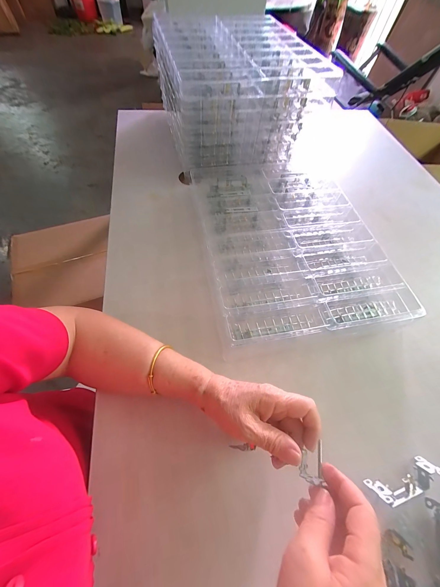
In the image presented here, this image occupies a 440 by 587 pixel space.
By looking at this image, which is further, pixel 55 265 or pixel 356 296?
pixel 55 265

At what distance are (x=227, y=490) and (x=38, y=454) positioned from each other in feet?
0.716

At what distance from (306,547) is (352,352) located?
276 millimetres

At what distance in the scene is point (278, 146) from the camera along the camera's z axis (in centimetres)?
59.3

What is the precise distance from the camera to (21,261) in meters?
0.772

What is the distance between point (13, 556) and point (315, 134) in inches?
32.36

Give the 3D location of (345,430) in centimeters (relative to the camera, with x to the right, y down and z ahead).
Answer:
(18.6, 20.2, 34.0)

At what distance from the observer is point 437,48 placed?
1.388m

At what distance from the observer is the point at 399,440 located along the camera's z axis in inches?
13.21

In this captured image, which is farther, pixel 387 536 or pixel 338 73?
pixel 338 73

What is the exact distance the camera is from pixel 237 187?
553mm

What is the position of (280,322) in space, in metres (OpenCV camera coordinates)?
(0.101, 0.048, 0.389)

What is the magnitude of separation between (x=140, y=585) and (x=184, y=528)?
0.214 feet

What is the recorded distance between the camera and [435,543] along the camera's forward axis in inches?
10.86

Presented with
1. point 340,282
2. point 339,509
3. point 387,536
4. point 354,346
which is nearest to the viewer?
point 339,509

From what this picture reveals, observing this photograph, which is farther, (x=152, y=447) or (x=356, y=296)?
(x=356, y=296)

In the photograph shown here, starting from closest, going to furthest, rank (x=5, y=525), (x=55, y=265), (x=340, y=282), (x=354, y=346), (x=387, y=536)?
(x=5, y=525) < (x=387, y=536) < (x=354, y=346) < (x=340, y=282) < (x=55, y=265)

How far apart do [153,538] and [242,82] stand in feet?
2.532

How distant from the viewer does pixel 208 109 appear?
1.584ft

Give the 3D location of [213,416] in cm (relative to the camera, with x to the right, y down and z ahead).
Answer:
(-0.7, 14.4, 26.9)

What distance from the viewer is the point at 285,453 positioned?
0.797 feet

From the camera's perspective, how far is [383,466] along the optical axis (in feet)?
1.045

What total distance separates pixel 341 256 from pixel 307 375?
0.845ft
